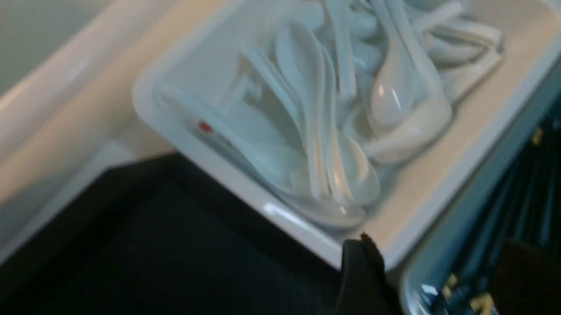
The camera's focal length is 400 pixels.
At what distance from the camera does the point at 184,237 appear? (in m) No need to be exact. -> It's about 0.34 metres away.
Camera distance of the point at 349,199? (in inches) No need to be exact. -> That's 12 inches.
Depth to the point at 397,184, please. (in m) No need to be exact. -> Around 0.31 metres.
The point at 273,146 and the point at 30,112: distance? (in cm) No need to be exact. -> 16 centimetres
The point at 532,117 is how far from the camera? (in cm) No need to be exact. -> About 29 centimetres from the camera.
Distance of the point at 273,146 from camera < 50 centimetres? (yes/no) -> yes
